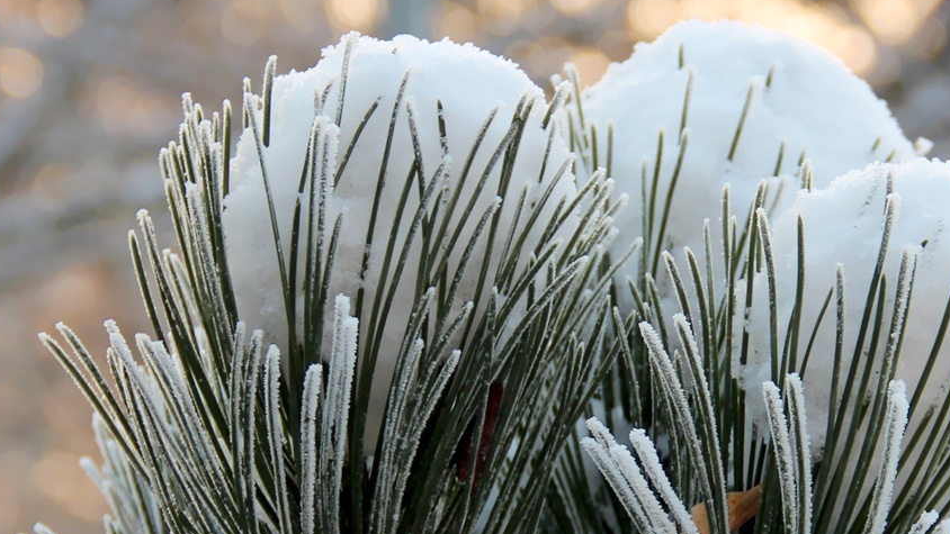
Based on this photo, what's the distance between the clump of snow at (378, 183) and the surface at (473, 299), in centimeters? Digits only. 2.3
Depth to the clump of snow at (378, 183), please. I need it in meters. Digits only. 0.373
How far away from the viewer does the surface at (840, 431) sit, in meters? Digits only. 0.376
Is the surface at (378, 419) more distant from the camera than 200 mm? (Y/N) Y
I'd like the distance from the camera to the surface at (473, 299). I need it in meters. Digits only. 0.378
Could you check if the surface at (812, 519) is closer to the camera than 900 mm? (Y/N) Y
